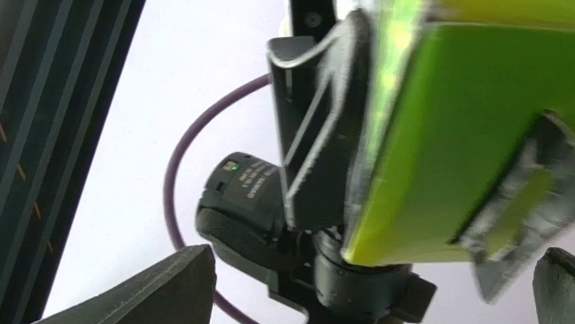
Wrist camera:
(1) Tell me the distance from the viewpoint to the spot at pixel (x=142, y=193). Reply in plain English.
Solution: Maybe 94.5 centimetres.
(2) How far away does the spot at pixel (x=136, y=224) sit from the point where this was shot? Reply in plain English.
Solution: Depth: 94.9 centimetres.
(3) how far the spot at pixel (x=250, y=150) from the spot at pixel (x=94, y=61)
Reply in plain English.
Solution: approx 181.3 centimetres
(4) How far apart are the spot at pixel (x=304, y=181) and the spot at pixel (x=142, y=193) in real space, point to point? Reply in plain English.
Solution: Approximately 77.2 centimetres.
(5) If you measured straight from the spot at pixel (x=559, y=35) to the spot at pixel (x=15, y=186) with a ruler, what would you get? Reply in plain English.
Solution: Just about 256.7 centimetres.
